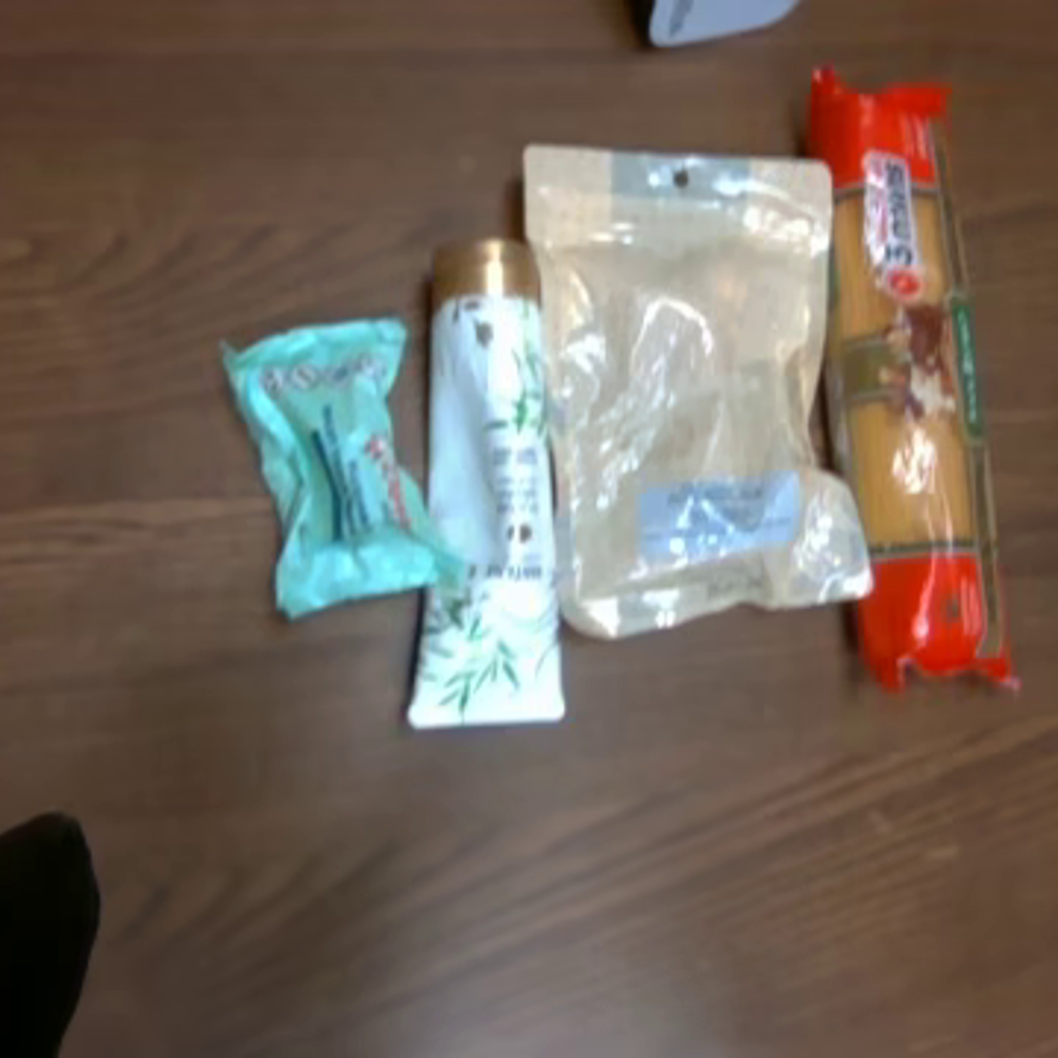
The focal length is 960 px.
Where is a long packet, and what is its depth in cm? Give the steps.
Location: (900, 351)
Edges: (868, 96), (935, 674)
Span in the image = sqrt((935 - 868)**2 + (674 - 96)**2) = 582 px
Physical span ~ 28.5 cm
Distance from the camera = focal length * physical span / span in the image = 960 * 28.5 / 582 = 47.0 cm
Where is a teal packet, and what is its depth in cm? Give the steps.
Location: (312, 380)
Edges: (309, 326), (371, 595)
Span in the image = sqrt((371 - 309)**2 + (595 - 326)**2) = 276 px
Physical span ~ 12.2 cm
Distance from the camera = focal length * physical span / span in the image = 960 * 12.2 / 276 = 42.4 cm
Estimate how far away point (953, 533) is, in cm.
45.4
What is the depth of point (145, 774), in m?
0.400
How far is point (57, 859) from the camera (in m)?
0.089
